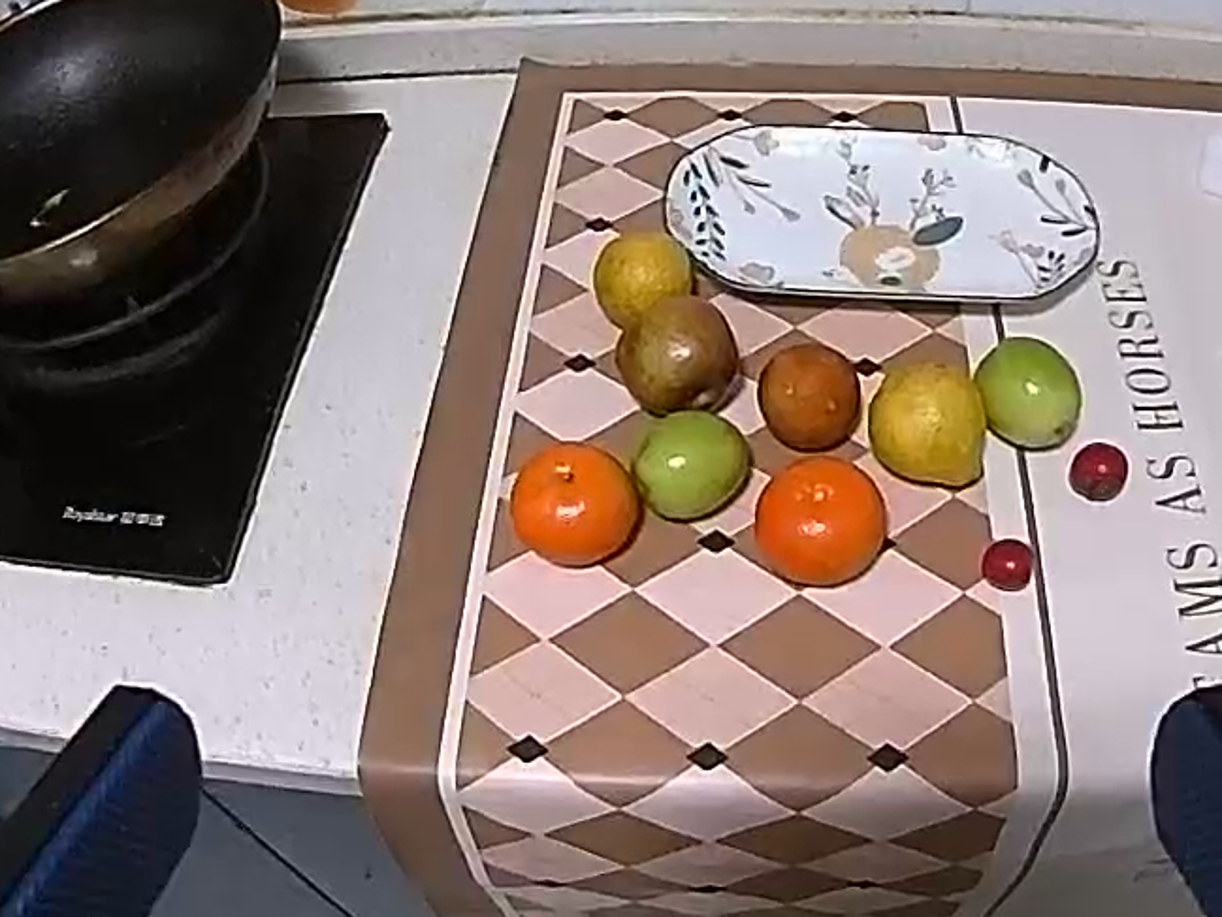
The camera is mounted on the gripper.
If a pointer landed on the yellow fruit at pixel <931, 424> when it was meant for the dark stovetop at pixel <125, 484>, which direction would correct it, left or right?
Answer:
Left.
If I put my fingers on the left side of the green apple at pixel <1025, 381>, from the camera's view, are they between the green apple at pixel <1025, 381> and the dark stovetop at pixel <125, 484>?
Answer:
Yes.
After a vertical flip of this frame, where would the green apple at pixel <1025, 381> appear: right or left?
Answer:
Right.
